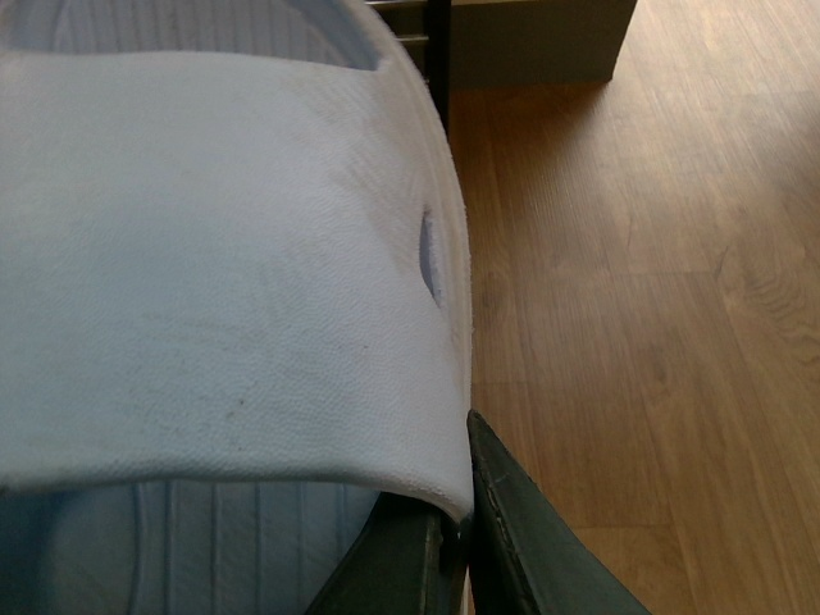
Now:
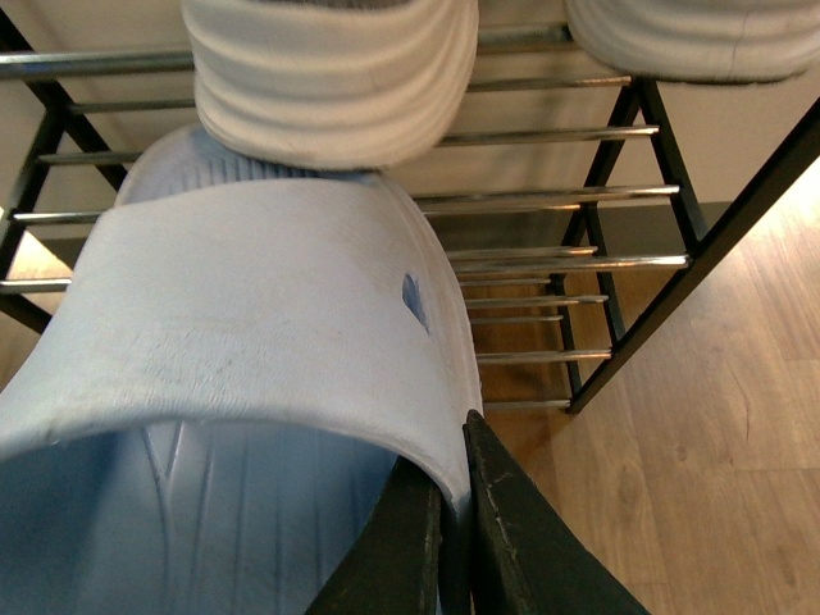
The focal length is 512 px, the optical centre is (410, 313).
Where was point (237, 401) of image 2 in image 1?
moved
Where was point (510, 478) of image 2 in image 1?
on the gripper
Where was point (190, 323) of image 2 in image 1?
moved
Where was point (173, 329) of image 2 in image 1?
moved
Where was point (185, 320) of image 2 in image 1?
moved
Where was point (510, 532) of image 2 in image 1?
on the gripper
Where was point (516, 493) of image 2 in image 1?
on the gripper
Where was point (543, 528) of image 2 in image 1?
on the gripper
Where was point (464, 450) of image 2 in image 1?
on the gripper
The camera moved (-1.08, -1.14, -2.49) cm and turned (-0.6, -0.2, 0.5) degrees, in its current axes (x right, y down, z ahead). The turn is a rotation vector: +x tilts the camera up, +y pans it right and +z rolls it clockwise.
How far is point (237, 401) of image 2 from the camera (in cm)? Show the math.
Same point in image 1: it moved, so can't triangulate
Depth: about 6.3 cm
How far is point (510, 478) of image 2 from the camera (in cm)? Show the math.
Same point in image 1: it moves with the camera, so can't triangulate
Depth: about 7.6 cm
